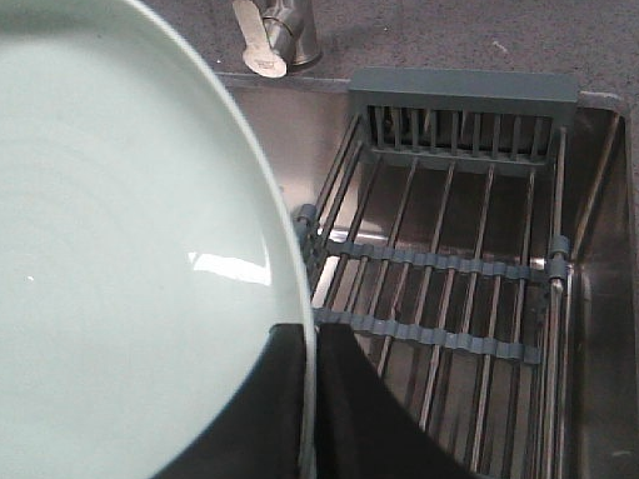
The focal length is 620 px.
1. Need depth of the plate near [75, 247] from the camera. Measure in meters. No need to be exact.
Roughly 0.17 meters
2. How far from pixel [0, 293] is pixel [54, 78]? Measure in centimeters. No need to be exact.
Roughly 6 centimeters
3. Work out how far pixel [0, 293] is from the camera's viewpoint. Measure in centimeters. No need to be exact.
Roughly 17 centimeters
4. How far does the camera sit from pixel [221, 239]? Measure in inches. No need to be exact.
Roughly 6 inches
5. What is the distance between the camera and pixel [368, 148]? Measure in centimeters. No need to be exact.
Roughly 58 centimeters
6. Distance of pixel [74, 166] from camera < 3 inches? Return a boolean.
False
